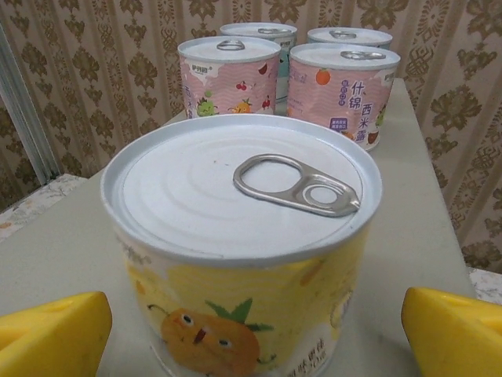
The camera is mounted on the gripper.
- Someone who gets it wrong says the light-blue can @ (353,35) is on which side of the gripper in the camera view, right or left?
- left
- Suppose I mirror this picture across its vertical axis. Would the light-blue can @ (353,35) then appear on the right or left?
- left
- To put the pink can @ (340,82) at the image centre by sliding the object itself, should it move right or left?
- left
